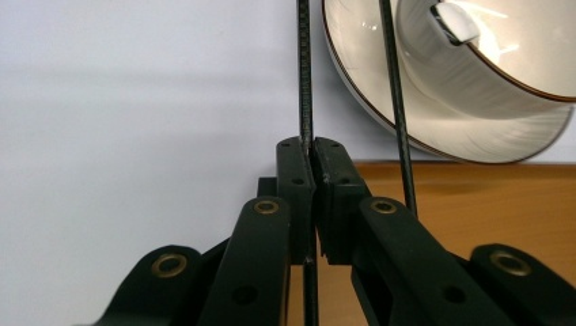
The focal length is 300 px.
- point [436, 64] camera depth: 5.7 in
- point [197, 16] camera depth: 7.0 in
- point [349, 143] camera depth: 7.1 in
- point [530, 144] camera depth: 7.0 in
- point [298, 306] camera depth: 5.6 in
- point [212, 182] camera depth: 6.1 in
